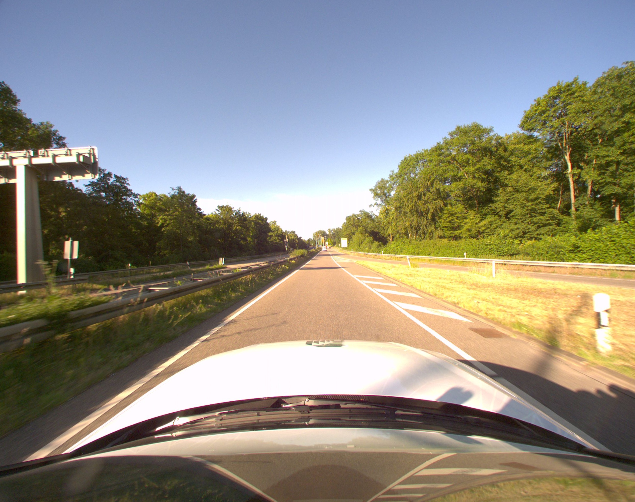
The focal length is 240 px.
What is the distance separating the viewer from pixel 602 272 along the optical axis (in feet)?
47.6

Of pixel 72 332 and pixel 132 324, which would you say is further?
pixel 132 324

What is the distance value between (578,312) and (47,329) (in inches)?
431

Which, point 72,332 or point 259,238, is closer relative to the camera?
point 72,332

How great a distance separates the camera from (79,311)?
11.9 ft

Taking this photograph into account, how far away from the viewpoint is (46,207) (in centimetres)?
2387

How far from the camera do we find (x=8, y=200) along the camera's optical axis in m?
24.9

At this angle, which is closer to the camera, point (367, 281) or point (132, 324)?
point (132, 324)

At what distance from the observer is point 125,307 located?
4560 mm

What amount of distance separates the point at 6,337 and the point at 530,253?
89.2ft

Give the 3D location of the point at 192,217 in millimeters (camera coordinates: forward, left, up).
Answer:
(45213, 24542, 6049)

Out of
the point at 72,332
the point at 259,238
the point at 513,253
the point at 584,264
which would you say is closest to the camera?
the point at 72,332

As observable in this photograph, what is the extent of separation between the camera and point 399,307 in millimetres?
6227

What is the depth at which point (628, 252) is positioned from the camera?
1507 cm

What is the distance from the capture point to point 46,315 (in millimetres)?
3240

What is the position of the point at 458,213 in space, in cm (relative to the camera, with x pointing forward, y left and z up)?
(3692, -2117, 552)

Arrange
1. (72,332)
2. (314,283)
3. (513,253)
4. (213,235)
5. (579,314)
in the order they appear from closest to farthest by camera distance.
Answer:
(72,332), (579,314), (314,283), (513,253), (213,235)

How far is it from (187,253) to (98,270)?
13.4m

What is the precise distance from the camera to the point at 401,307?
6.25 metres

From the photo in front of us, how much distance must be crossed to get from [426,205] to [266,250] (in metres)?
53.4

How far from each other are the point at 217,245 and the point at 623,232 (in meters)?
61.4

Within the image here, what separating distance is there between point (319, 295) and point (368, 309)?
2.49 meters

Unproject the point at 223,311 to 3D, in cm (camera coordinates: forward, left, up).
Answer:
(611, 253, -158)
